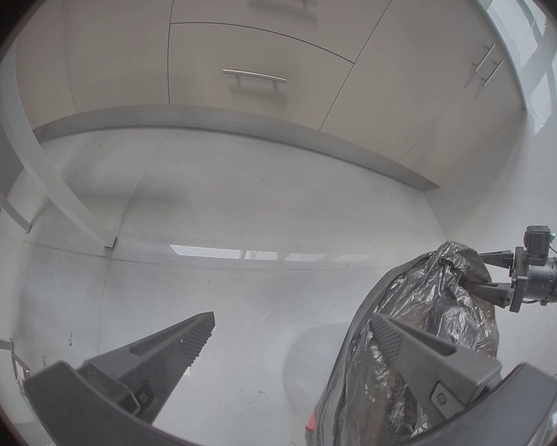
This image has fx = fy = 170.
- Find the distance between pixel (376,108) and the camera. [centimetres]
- 40.7 centimetres.
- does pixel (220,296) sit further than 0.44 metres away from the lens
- no
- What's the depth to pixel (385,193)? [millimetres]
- Roughly 626 millimetres from the viewpoint.
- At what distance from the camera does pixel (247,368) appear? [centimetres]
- 22.6 centimetres or so.
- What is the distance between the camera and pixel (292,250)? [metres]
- It's roughly 0.373 metres from the lens.
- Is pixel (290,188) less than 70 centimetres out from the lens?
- yes
